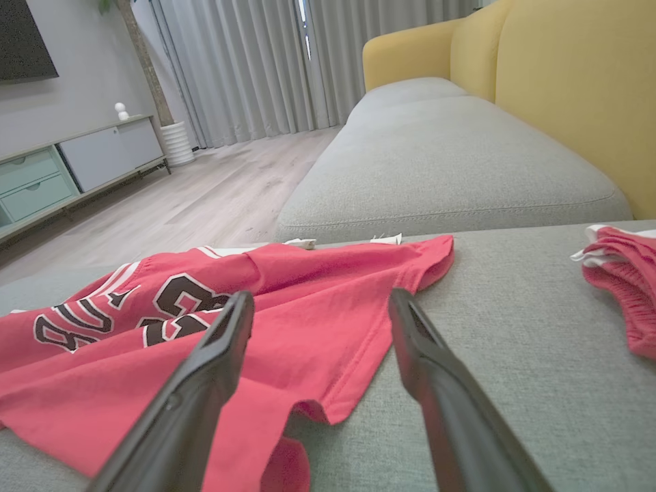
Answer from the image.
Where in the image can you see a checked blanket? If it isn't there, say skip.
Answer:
skip
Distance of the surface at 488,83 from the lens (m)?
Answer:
1.39 m
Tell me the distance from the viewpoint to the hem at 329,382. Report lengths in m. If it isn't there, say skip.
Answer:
0.19 m
